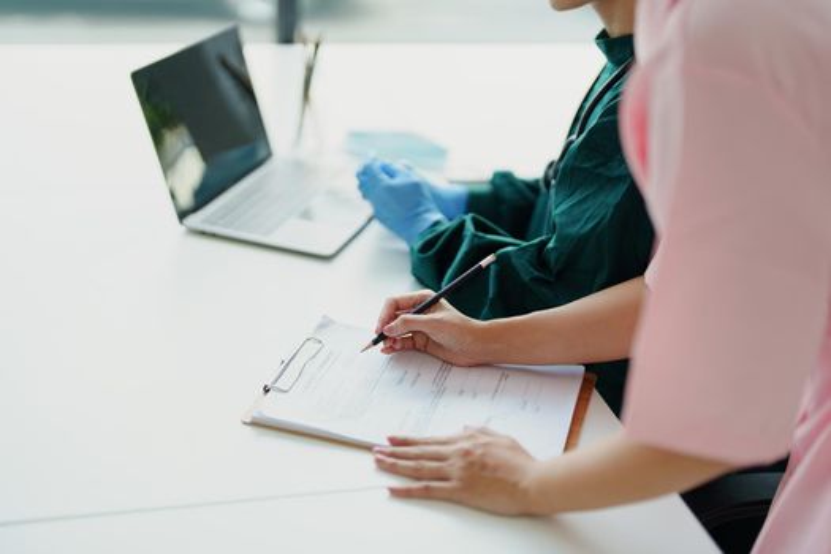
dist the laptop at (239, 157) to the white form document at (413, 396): 2 feet.
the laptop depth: 6 feet.
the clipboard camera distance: 4 feet.
